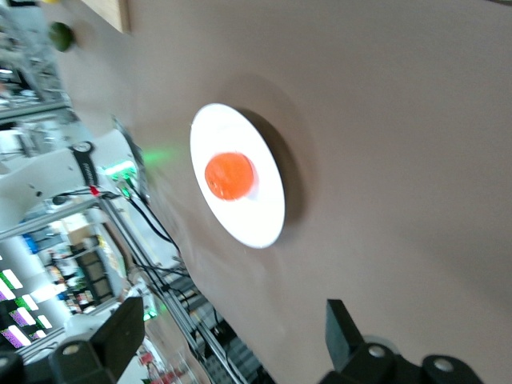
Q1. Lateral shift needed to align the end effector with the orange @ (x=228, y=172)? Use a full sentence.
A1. Lining my fingers up with the orange @ (x=228, y=172) takes a sideways move of 3 cm to the left.

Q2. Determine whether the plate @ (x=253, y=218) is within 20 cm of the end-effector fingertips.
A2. no

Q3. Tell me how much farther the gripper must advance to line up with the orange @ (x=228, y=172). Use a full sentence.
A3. Along the tool axis, the orange @ (x=228, y=172) sits beyond the tool tip by 29 cm.

